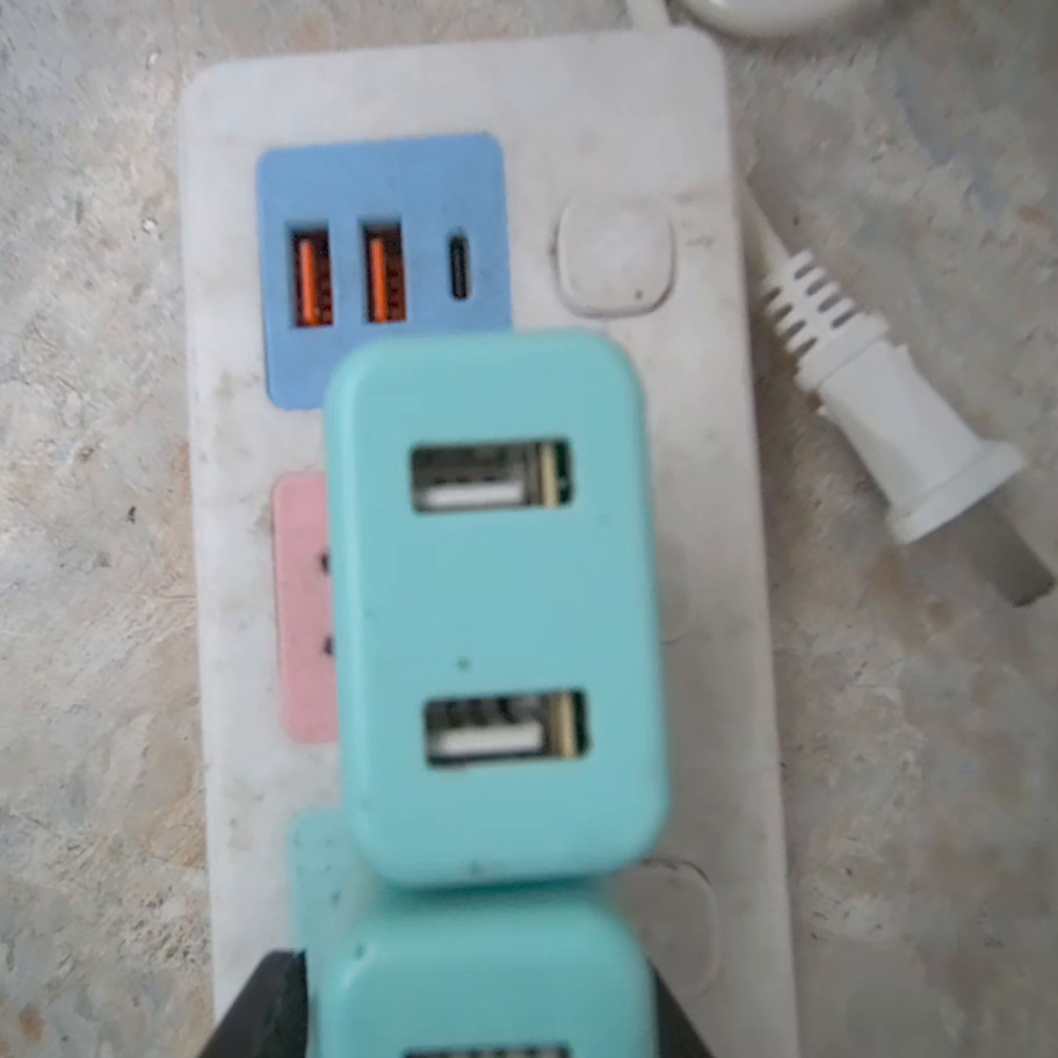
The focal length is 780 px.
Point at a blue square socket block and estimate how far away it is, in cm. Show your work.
Pixel: (417, 186)
Endpoints: (262, 279), (509, 263)
Size in the image = √((509 - 262)² + (279 - 263)²) = 248 px
True size ≈ 3.7 cm
Distance from the camera = focal length · true size / size in the image = 780 · 3.7 / 248 = 11.6 cm
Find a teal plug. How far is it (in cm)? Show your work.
Pixel: (516, 1045)
Endpoints: (312, 1006), (654, 999)
Size in the image = √((654 - 312)² + (1006 - 999)²) = 342 px
True size ≈ 2.9 cm
Distance from the camera = focal length · true size / size in the image = 780 · 2.9 / 342 = 6.6 cm
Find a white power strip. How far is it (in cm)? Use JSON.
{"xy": [602, 113], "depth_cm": 12.0}
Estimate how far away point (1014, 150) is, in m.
0.146
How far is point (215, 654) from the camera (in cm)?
11.4
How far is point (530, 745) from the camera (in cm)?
6.6
